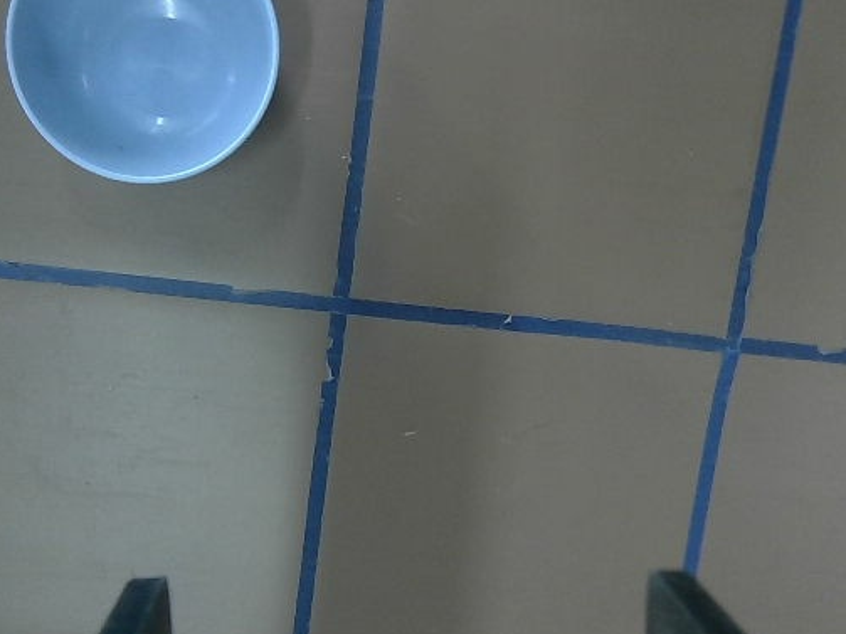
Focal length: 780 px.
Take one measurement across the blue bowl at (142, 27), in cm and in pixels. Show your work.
Actual span ≈ 13.4 cm
Edges: (7, 44), (278, 44)
Span in the image = 278 - 7 = 271 px
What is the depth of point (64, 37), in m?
0.42
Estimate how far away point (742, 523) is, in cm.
49.4
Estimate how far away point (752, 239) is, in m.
0.47
